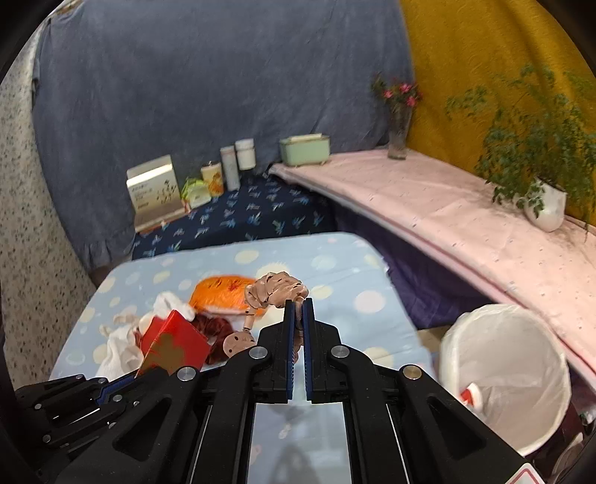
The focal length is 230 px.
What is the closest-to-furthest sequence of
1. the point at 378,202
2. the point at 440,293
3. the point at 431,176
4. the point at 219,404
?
1. the point at 219,404
2. the point at 378,202
3. the point at 440,293
4. the point at 431,176

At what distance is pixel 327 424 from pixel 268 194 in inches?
31.38

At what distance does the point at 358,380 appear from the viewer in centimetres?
6.3

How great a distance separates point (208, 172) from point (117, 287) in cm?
59.1

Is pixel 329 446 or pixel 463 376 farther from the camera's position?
pixel 463 376

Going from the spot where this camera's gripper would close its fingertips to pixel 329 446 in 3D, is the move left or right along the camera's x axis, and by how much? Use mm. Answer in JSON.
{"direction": "right", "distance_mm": 29}

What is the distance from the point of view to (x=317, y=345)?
0.085m

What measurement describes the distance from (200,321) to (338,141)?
3.519 feet

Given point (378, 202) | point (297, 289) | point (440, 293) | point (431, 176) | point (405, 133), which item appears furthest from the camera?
point (405, 133)

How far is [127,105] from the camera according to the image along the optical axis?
0.560 meters

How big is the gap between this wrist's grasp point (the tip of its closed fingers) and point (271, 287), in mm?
27

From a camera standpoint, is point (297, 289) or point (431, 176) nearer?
point (297, 289)

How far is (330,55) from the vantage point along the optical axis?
0.779 meters

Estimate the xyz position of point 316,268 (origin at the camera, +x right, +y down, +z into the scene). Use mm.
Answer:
(30, 35, 420)

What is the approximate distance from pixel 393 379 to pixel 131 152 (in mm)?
1035

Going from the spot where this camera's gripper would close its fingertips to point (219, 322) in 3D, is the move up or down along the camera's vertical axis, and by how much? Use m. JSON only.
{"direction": "down", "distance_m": 0.062}

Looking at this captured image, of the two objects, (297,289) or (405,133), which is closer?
(297,289)

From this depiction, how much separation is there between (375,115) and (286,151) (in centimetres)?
57.3

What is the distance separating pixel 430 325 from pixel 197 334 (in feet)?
2.385

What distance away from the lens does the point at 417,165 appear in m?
0.883

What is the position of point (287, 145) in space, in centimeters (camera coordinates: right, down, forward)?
(-5.1, -41.2, 84.7)

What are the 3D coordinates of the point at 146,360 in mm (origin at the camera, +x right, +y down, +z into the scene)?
(-109, 78, 122)

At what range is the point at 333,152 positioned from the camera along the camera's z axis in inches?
43.23

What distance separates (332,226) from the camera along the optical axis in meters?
0.888

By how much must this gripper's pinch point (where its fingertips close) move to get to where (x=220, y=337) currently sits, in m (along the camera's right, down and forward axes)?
(-0.107, 0.081, 0.152)

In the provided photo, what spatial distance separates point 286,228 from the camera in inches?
31.16

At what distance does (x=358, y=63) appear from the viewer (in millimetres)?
822
